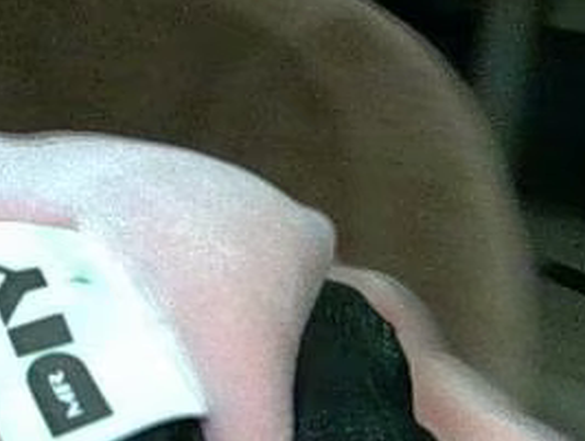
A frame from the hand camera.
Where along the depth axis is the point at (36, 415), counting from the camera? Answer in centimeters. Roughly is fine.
About 6cm.
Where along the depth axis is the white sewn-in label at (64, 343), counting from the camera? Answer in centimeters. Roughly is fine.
About 7cm.
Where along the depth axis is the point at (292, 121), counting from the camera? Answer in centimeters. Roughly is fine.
About 54cm.
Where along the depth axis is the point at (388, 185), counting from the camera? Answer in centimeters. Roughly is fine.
About 50cm.
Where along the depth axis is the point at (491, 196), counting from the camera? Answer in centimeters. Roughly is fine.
About 49cm.
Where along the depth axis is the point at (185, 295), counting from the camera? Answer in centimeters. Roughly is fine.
About 7cm.
